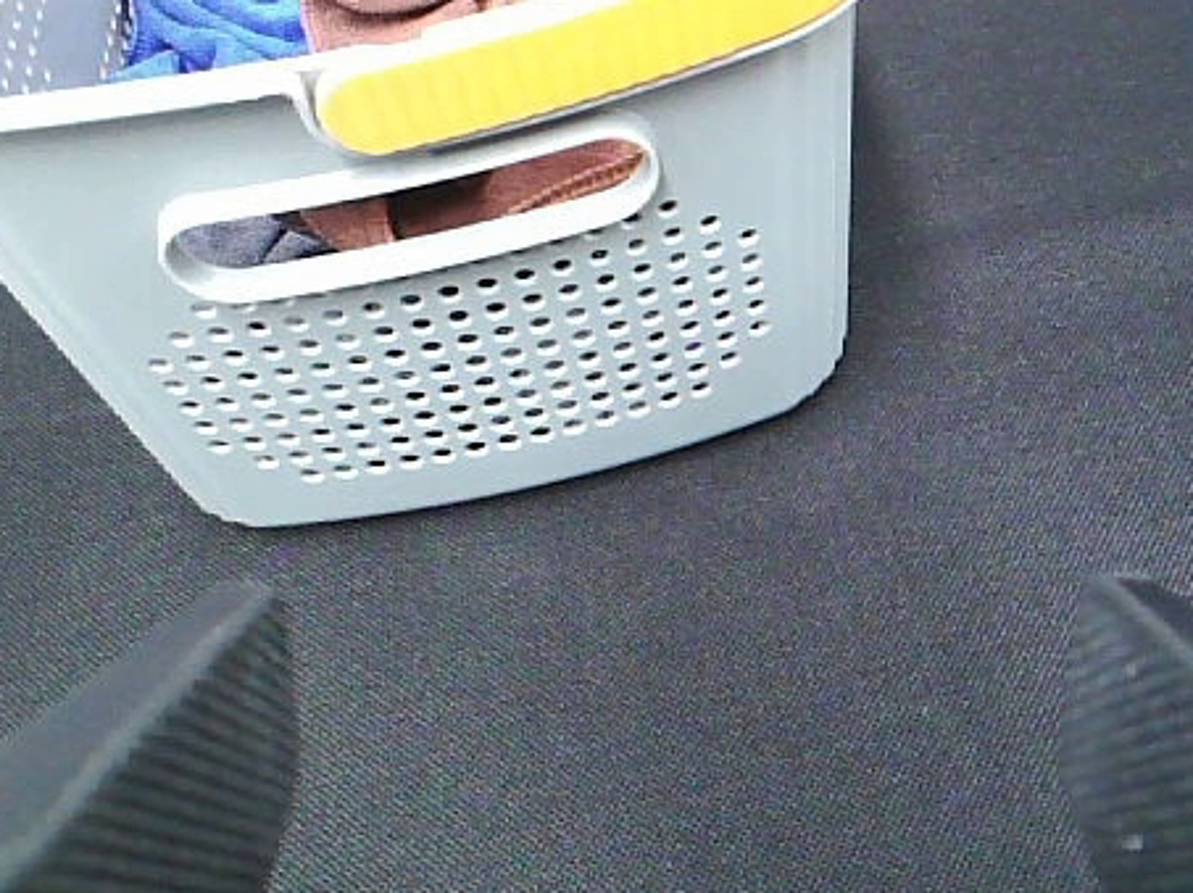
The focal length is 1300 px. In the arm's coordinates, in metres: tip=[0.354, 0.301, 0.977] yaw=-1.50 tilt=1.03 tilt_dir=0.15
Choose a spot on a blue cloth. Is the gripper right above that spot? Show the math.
Blue cloth: at (206, 6)
Where the gripper would land: below the image
Gap right in the image ≈ -0.194 m
Gap up in the image ≈ 0.345 m
Image right, in the arm's axes = (cos(yaw), sin(yaw)) = (cos(-1.50), sin(-1.50)) = (0.071, -0.997)
Image up, in the arm's axes = (-sin(yaw), cos(yaw)) = (0.997, 0.071)
Move = gap right · image right + gap up · image up = -0.194 · (0.071, -0.997) + 0.345 · (0.997, 0.071) = (0.330, 0.218) m
New position = tip + move = (0.354, 0.301) + (0.330, 0.218) = (0.684, 0.519) m
Distance to move = √(0.330² + 0.218²) = 0.396 m
Lined up (within 0.02 m)? 0.396 ≥ 0.02, so no
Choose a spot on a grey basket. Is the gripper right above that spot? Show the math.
Grey basket: at (496, 362)
Where the gripper would land: below the image
Gap right in the image ≈ -0.072 m
Gap up in the image ≈ 0.174 m
Image right, in the arm's axes = (cos(yaw), sin(yaw)) = (cos(-1.50), sin(-1.50)) = (0.071, -0.997)
Image up, in the arm's axes = (-sin(yaw), cos(yaw)) = (0.997, 0.071)
Move = gap right · image right + gap up · image up = -0.072 · (0.071, -0.997) + 0.174 · (0.997, 0.071) = (0.168, 0.084) m
New position = tip + move = (0.354, 0.301) + (0.168, 0.084) = (0.522, 0.385) m
Distance to move = √(0.168² + 0.084²) = 0.188 m
Lined up (within 0.02 m)? 0.188 ≥ 0.02, so no
